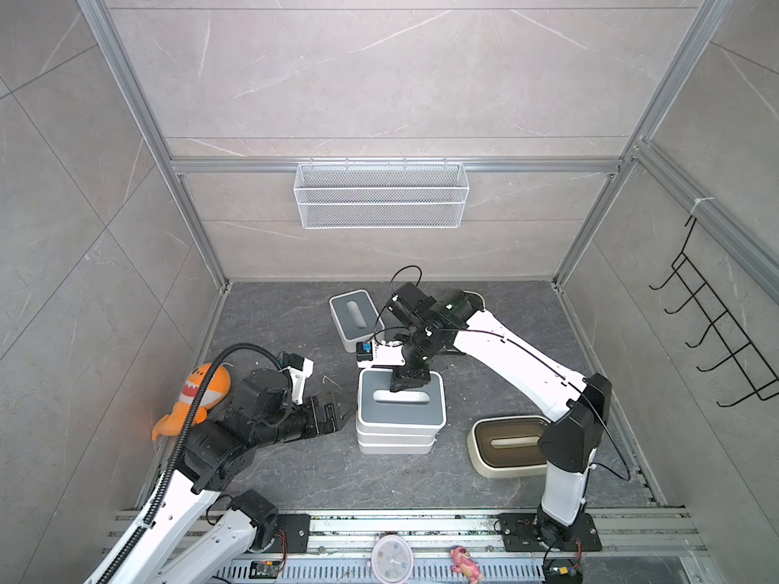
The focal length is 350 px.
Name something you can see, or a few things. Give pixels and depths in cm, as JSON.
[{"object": "bamboo lid tissue box", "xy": [365, 436], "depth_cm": 80.1}]
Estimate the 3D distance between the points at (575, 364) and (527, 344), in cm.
62.8
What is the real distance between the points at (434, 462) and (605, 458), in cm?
41.6
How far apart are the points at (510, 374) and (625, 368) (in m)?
0.679
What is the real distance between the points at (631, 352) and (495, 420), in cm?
44.7
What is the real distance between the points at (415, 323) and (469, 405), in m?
0.451
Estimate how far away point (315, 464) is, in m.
0.847
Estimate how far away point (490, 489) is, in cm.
81.0
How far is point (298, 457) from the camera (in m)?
0.857
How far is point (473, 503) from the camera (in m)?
0.791
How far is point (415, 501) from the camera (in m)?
0.794
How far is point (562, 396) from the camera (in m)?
0.468
